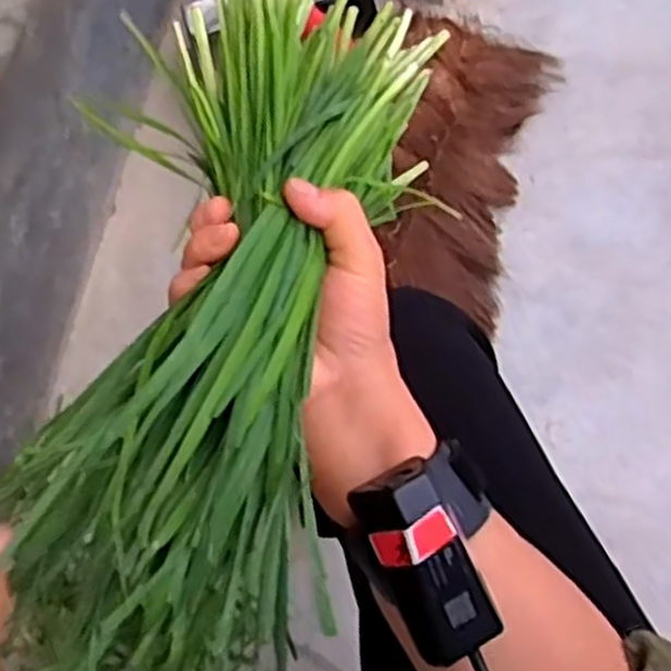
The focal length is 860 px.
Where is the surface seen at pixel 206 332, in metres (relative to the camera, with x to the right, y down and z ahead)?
(-0.047, -0.002, 0.309)

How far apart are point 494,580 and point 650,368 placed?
590mm

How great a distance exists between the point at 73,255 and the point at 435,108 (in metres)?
0.391

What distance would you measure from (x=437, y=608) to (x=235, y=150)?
0.660ft

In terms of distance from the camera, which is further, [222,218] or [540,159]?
[540,159]

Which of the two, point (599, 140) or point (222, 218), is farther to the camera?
point (599, 140)

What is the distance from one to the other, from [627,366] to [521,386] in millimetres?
110

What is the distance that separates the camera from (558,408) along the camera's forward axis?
2.908 ft

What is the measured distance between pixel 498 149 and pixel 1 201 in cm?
54.6

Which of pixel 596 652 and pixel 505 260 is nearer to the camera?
pixel 596 652

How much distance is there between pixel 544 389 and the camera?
35.07 inches

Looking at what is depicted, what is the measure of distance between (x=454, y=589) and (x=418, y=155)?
61.2 cm

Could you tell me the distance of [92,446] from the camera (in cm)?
28.9

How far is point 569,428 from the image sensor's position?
882mm

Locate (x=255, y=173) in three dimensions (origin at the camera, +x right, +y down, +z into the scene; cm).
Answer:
(-3.4, -6.9, 35.8)

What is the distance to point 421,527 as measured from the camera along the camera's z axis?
316 millimetres

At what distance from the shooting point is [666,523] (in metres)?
0.863

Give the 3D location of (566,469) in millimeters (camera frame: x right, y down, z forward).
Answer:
(225, 129, 871)

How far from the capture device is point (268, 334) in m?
0.316

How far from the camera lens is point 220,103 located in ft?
1.241

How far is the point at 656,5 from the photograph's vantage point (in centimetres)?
103.8
